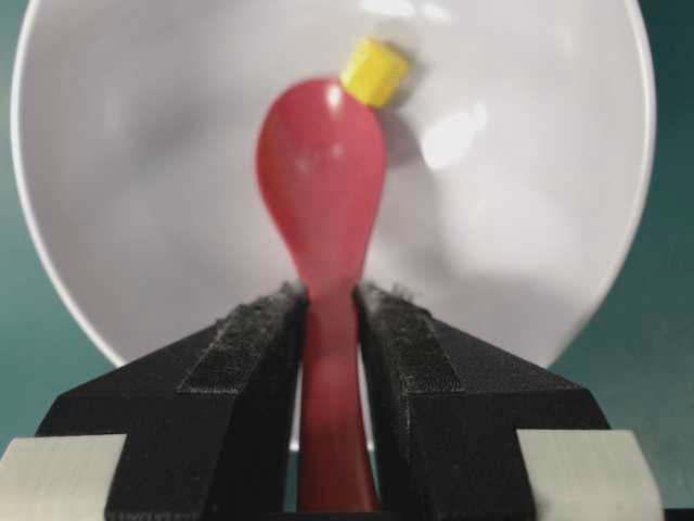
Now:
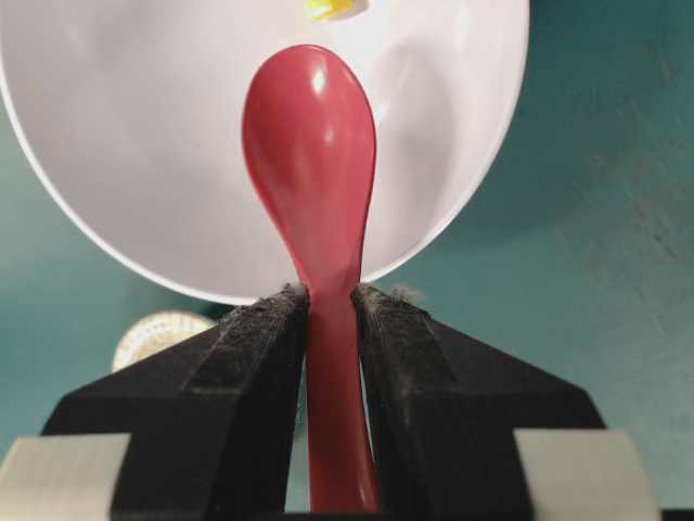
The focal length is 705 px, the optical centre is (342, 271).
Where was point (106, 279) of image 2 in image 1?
[77, 368]
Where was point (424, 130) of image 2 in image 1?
[480, 269]
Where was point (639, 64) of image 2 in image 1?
out of view
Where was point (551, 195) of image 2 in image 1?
[594, 355]
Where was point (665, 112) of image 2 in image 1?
out of view
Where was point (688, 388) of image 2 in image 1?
out of view
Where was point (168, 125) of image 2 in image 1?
[193, 215]
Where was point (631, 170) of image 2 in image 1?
[683, 342]
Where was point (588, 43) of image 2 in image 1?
[656, 203]
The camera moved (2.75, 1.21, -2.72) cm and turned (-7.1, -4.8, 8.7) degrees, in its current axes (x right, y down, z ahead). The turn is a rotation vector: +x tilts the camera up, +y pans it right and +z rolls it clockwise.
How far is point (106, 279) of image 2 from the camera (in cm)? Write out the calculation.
In image 1: (77, 368)
Lens distortion: small
Corrected for the turn = (77, 368) rotated by (7.1, 4.8, -8.7) degrees = (155, 312)
Shift in x = 155 - 106 = 49 px
Pixels from centre = 155 - 342 = -187 px
Depth = (focal length * move right - pixels from centre * move ahead) / shift = (705 * 2.75 - (-187) * (-2.72)) / 49 = (1938.75 - 508.64) / 49 = 1430.11 / 49 = 29.2 cm
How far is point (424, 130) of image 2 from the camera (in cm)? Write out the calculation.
In image 1: (480, 269)
Lens distortion: small
Corrected for the turn = (480, 269) rotated by (7.1, 4.8, -8.7) degrees = (535, 154)
Shift in x = 535 - 424 = 111 px
Pixels from centre = 535 - 342 = 193 px
Depth = (focal length * move right - pixels from centre * move ahead) / shift = (705 * 2.75 - 193 * (-2.72)) / 111 = (1938.75 - (-524.96)) / 111 = 2463.71 / 111 = 22.2 cm
